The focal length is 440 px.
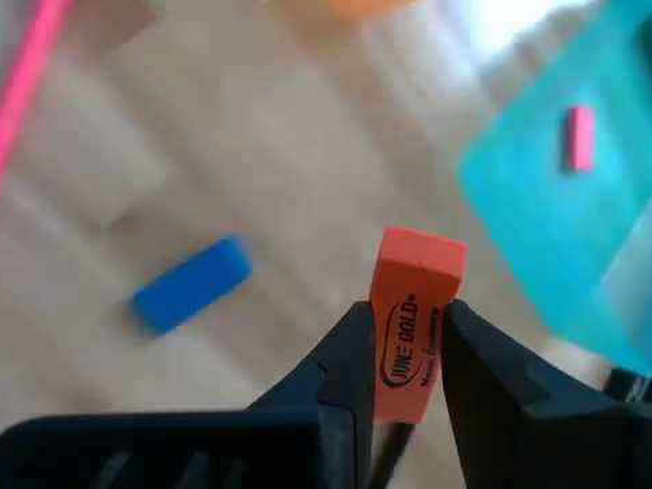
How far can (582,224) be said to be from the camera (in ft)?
1.078

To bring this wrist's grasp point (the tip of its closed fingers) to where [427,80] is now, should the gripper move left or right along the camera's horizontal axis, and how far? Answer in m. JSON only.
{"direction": "right", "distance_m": 0.040}

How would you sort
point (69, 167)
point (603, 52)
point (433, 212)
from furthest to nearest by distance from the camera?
point (603, 52) → point (433, 212) → point (69, 167)

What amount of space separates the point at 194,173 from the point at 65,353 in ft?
0.300

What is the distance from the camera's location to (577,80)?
31.9cm

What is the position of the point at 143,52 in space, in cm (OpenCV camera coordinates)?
(-7.7, -8.2, 19.5)

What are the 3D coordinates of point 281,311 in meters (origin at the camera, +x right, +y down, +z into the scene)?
(-0.022, 0.034, 0.228)

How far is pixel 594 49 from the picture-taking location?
324mm

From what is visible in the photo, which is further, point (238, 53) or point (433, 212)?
point (433, 212)

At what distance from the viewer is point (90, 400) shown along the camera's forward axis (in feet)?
0.632

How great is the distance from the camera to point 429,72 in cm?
26.1

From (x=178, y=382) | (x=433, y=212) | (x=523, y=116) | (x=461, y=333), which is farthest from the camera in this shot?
(x=523, y=116)

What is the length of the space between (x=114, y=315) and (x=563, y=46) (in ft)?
1.111

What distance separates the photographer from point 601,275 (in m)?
0.341

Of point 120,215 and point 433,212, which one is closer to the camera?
point 120,215

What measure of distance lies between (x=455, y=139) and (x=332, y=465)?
0.842 feet

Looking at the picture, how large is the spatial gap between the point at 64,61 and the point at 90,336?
111 mm

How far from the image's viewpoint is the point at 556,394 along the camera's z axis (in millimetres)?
60

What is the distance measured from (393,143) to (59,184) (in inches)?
6.42

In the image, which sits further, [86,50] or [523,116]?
[523,116]

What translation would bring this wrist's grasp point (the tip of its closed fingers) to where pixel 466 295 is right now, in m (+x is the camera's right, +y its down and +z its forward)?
(0.071, 0.015, 0.174)

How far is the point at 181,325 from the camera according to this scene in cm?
20.7

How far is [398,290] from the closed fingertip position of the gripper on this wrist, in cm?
1.5

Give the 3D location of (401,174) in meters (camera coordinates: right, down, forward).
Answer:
(0.045, -0.041, 0.255)

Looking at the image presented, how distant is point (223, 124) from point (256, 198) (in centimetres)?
3.8

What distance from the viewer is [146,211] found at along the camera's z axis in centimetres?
19.9

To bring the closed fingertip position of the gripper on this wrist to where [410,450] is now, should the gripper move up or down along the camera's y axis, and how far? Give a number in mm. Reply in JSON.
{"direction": "down", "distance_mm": 108}
